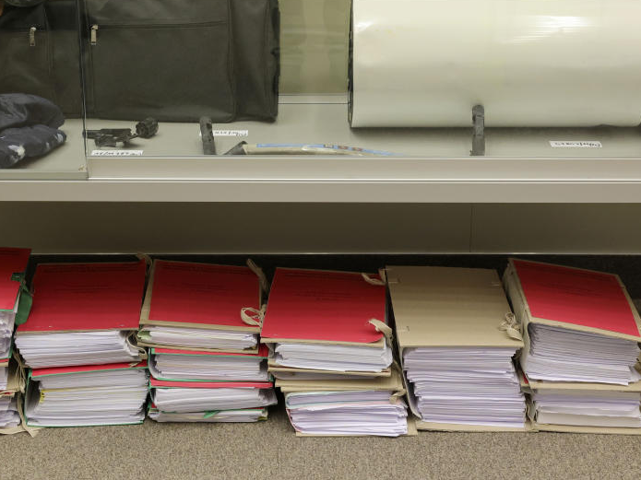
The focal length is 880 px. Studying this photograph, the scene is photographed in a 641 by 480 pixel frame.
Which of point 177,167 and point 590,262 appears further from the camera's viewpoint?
point 590,262

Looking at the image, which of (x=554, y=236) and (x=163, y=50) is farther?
(x=554, y=236)

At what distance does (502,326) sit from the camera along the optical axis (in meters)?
2.10

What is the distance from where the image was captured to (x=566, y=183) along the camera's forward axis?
1.90 m

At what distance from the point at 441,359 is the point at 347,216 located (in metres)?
0.70

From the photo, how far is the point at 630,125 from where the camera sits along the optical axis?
1.93 metres

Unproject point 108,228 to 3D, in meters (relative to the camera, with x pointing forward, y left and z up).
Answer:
(2.63, 0.64, 0.04)

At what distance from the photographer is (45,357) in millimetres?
2035

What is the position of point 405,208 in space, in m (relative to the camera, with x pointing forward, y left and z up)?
(2.63, -0.25, 0.09)

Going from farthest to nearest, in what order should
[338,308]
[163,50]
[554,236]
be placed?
[554,236]
[338,308]
[163,50]

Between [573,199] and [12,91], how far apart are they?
1219mm

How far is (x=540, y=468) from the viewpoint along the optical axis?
78.3 inches

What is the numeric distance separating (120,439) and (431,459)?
0.73m

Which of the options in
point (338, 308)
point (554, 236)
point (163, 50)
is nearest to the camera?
point (163, 50)

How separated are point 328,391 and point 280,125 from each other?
0.62 meters

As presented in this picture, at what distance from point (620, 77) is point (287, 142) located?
0.73 metres

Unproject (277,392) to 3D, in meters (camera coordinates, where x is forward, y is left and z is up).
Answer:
(2.26, 0.11, -0.39)

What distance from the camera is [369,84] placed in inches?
75.9

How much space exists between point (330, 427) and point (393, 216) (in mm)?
777

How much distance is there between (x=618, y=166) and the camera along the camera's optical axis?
1.91 meters

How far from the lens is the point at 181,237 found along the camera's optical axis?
2.65m

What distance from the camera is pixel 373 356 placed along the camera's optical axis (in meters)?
2.03
